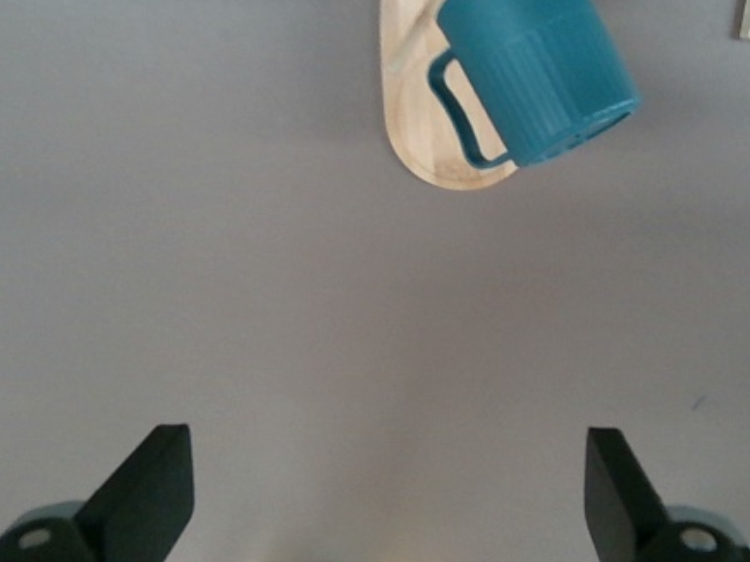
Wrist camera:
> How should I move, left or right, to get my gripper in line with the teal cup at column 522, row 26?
Right
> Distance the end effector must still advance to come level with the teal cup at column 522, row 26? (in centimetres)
Approx. 18.7cm
